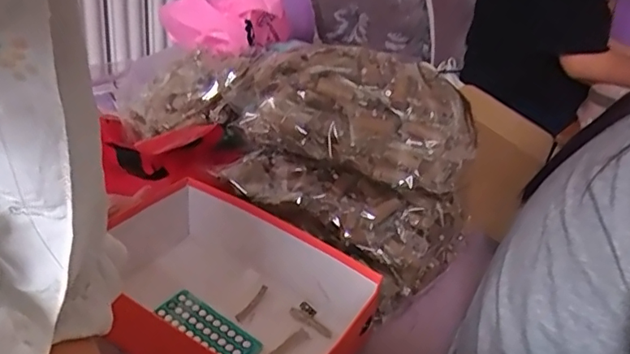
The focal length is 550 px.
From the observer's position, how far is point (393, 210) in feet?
2.301

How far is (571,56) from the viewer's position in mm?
1299

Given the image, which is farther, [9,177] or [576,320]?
[576,320]

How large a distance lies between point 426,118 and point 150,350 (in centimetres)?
43.3

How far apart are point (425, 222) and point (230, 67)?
372 mm

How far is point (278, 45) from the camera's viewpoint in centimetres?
107.0

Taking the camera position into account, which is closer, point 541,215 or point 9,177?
point 9,177

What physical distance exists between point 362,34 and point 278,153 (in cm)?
58.0

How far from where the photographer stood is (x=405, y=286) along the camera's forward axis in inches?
27.40

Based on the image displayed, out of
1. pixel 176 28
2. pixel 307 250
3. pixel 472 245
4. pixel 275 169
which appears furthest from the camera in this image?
pixel 176 28

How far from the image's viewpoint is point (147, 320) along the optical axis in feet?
1.692

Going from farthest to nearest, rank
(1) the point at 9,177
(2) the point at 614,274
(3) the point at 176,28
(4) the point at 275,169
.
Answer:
(3) the point at 176,28 > (4) the point at 275,169 > (2) the point at 614,274 > (1) the point at 9,177

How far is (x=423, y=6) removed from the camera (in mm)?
1292

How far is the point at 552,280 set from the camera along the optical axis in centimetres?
48.9

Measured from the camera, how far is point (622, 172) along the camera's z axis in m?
0.439

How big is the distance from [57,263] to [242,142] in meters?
0.651

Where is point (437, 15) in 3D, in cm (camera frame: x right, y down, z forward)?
(28.6, -37.7, 127.6)

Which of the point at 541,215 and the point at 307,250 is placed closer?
the point at 541,215

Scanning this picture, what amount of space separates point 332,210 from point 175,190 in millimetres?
210

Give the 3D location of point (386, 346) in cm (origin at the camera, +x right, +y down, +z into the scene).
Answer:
(8.7, 20.7, 66.7)

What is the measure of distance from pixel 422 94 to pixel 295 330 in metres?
0.352

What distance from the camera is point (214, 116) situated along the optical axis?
84.2 centimetres

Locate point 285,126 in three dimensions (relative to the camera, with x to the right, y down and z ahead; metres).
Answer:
(-0.037, -0.063, 0.677)
